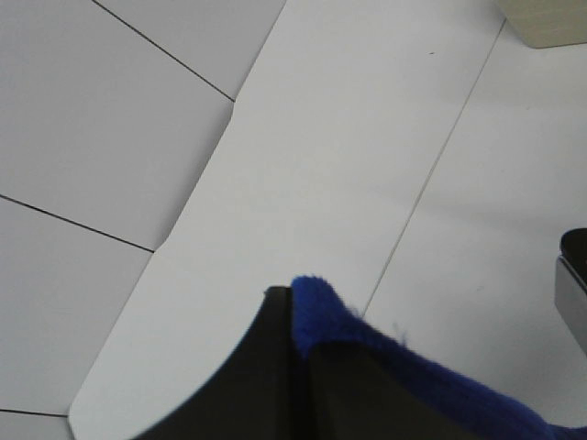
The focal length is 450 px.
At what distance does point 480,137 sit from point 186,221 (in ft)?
2.157

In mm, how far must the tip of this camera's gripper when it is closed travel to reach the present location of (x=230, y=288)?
720

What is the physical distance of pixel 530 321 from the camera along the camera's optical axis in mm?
469

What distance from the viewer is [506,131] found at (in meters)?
0.571

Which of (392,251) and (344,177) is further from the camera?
(344,177)

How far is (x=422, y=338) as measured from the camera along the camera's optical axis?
540 mm

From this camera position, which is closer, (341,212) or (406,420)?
(406,420)

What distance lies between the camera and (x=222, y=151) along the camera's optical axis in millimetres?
1035

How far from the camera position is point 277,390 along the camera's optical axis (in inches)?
2.86

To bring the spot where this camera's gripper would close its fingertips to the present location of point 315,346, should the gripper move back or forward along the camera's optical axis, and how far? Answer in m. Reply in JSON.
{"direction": "back", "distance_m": 0.034}

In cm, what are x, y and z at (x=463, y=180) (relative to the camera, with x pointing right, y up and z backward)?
(22.1, 2.6, -58.5)

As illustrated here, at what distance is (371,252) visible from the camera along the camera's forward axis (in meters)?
0.639

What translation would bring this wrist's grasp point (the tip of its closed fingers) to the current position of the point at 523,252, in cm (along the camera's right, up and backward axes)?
(25.4, -2.6, -38.0)

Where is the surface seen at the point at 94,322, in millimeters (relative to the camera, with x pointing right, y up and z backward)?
(-456, -282, -1051)

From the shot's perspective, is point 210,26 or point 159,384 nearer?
point 159,384

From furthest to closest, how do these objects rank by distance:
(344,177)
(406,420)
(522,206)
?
(344,177) > (522,206) > (406,420)

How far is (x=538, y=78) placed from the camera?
56.9cm

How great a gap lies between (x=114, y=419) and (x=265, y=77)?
78.2cm

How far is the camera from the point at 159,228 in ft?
3.569

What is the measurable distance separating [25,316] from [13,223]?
0.206 meters

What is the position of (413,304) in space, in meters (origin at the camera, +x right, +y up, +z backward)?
(0.151, -0.130, -0.565)

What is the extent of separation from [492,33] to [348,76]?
25.6 centimetres

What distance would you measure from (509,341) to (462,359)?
0.054 meters

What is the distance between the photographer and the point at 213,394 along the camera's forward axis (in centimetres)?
7.1

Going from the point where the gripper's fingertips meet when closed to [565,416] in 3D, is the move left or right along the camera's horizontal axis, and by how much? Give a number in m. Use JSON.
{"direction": "right", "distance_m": 0.251}

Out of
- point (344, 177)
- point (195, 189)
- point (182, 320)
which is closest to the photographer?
point (344, 177)

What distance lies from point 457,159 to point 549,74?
146 millimetres
